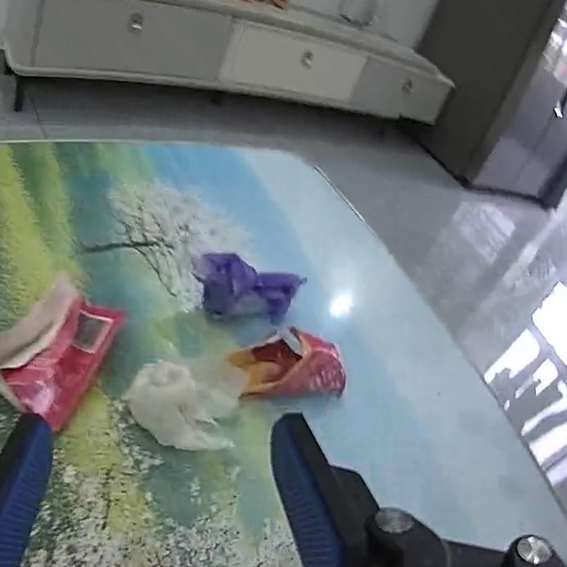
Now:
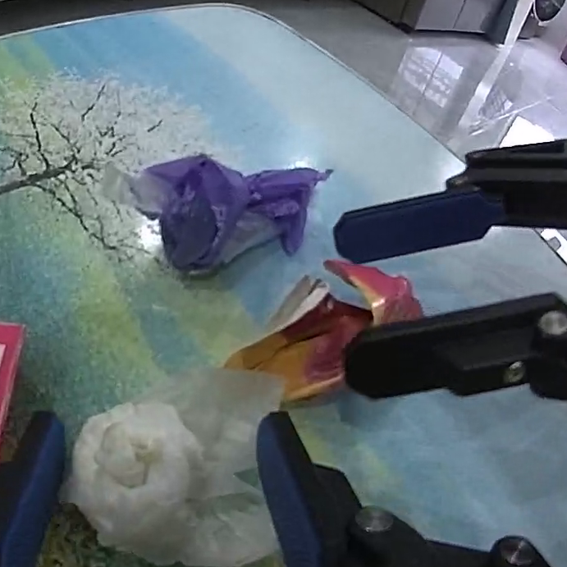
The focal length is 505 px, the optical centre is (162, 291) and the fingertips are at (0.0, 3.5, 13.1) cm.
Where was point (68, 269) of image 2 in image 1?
[148, 298]
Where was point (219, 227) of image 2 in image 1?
[233, 294]
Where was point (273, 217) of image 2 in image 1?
[267, 299]
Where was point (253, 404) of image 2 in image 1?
[229, 385]
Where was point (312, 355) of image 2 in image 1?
[268, 370]
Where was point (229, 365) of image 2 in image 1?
[220, 362]
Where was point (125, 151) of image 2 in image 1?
[191, 242]
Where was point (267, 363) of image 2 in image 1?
[244, 367]
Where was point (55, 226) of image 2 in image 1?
[143, 274]
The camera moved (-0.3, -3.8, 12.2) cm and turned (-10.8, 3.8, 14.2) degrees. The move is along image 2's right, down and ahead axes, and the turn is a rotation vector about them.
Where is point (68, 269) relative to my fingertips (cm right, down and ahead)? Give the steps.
In image 1: (148, 298)
Lens distortion: small
With the camera's turn undone = (148, 298) rotated by (10.8, -3.8, -14.2) degrees = (104, 210)
Disparity in y = 210 − 269 = -59 px
Pixels from centre = 210 − 291 = -81 px
Depth = (focal length × move down − pixels from centre × move ahead) / disparity = (505 × (-3.8) − (-81) × 12.2) / (-59) = (-1919 − (-988.2)) / (-59) = -930.8 / (-59) = 15.8 cm
Right of the camera = (x − centre x) × depth / focal length = (68 − 162) × 15.8 / 505 = -2.9 cm
Down from the camera = (y − centre y) × depth / focal length = (269 − 291) × 15.8 / 505 = -0.7 cm
From the fingertips = (right, down, depth) − fingertips = (-2.9, -0.7, 15.8) − (0.0, 3.5, 13.1) = (-2.9, -4.2, 2.7) cm
Would closing now pinch that exact spot? no
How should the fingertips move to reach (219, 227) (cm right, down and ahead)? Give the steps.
In image 1: (233, 294)
Lens distortion: small
With the camera's turn undone = (233, 294) rotated by (10.8, -3.8, -14.2) degrees = (187, 185)
Disparity in y = 185 − 227 = -42 px
Pixels from centre = 185 − 291 = -106 px
Depth = (focal length × move down − pixels from centre × move ahead) / disparity = (505 × (-3.8) − (-106) × 12.2) / (-42) = (-1919 − (-1293.2)) / (-42) = -625.8 / (-42) = 14.9 cm
Right of the camera = (x − centre x) × depth / focal length = (219 − 162) × 14.9 / 505 = 1.7 cm
Down from the camera = (y − centre y) × depth / focal length = (227 − 291) × 14.9 / 505 = -1.9 cm
From the fingertips = (right, down, depth) − fingertips = (1.7, -1.9, 14.9) − (0.0, 3.5, 13.1) = (1.7, -5.4, 1.8) cm
Would closing now pinch that exact spot? no
